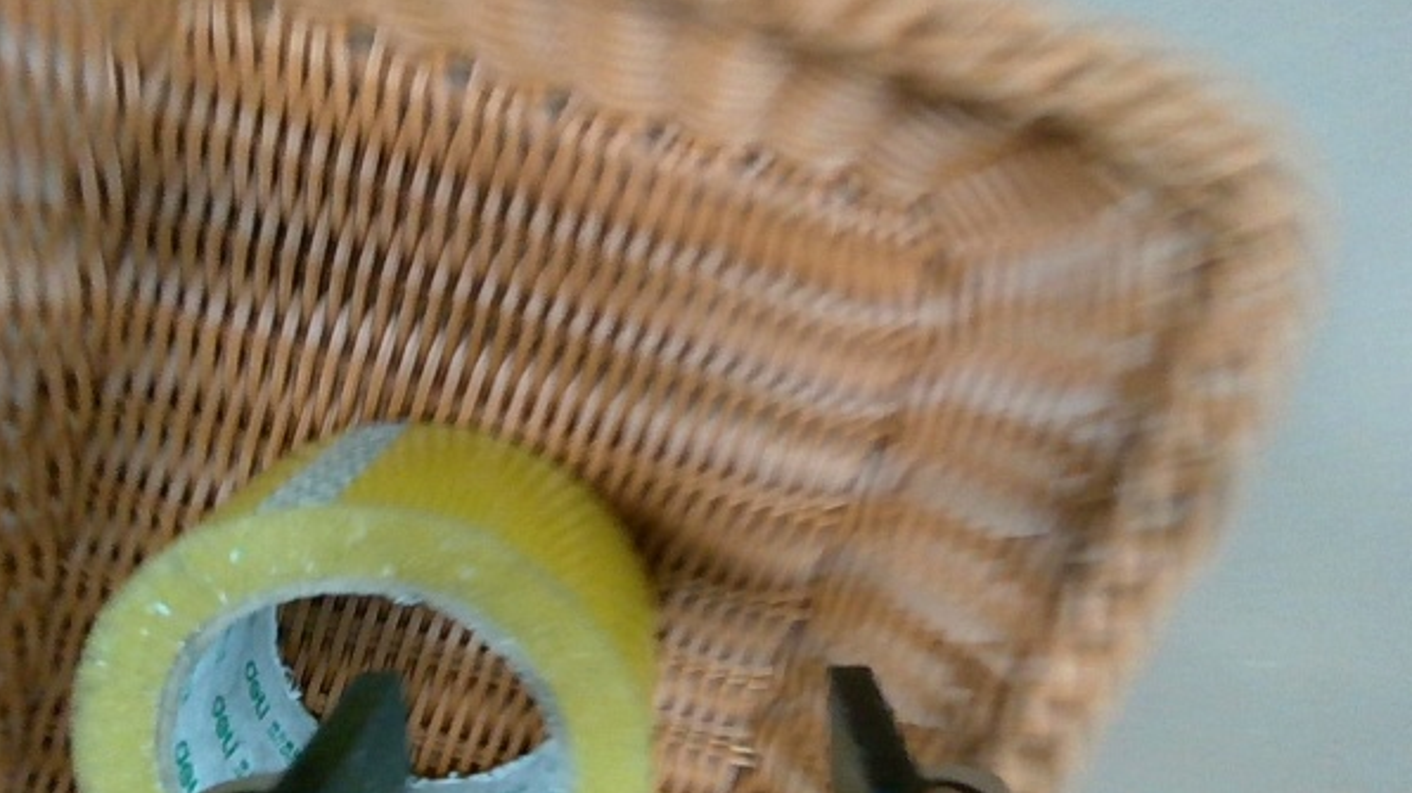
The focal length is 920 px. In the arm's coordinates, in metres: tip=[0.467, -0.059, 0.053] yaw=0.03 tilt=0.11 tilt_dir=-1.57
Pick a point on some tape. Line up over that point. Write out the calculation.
Tape: at (422, 555)
Spot straight below the gripper: (616, 699)
Error right in the picture ~ -0.032 m
Error up in the picture ~ 0.029 m
Picture right, in the arm's axes = (cos(yaw), sin(yaw)) = (cos(0.03), sin(0.03)) = (1.000, 0.030)
Picture up, in the arm's axes = (-sin(yaw), cos(yaw)) = (-0.030, 1.000)
Move = error right * picture right + error up * picture up = -0.032 * (1.000, 0.030) + 0.029 * (-0.030, 1.000) = (-0.033, 0.028) m
New position = tip + move = (0.467, -0.059) + (-0.033, 0.028) = (0.434, -0.031) m
Distance to move = sqrt((-0.033)**2 + 0.028**2) = 0.043 m
Lined up to begin with (within 0.02 m)? 0.043 >= 0.02, so no
